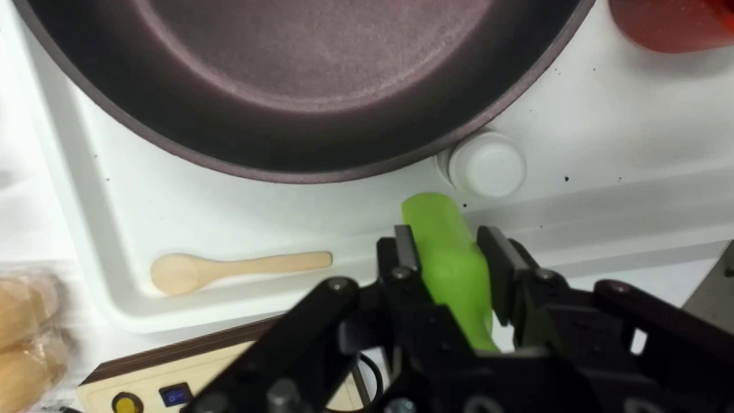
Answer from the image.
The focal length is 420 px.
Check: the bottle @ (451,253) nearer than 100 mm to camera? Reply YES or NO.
NO

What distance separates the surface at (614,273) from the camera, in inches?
Somewhere near 11.1 in.

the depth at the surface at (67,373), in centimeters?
Depth: 32.5 cm.

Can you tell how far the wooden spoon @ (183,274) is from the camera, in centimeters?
About 29.5 cm from the camera.

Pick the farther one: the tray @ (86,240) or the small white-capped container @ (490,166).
The tray is further.

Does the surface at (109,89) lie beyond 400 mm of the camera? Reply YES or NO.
NO

